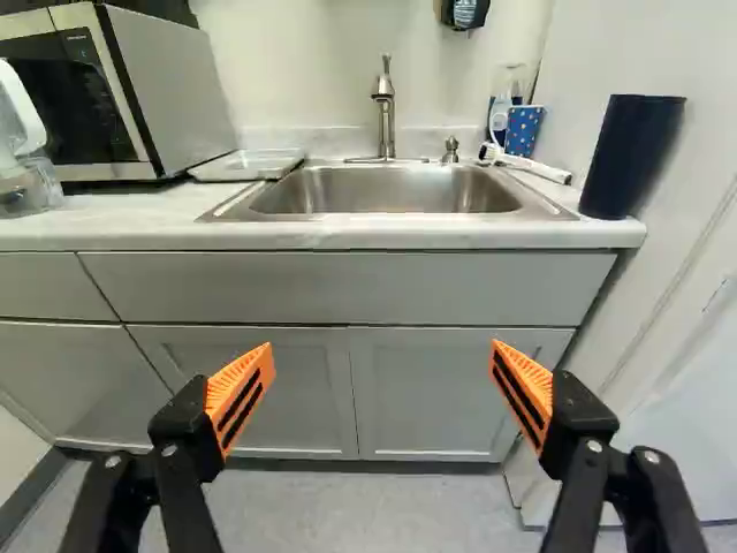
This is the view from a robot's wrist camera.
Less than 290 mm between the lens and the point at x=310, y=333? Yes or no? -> No
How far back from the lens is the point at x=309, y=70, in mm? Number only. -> 808
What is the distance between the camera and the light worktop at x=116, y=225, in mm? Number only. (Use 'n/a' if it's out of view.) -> 455
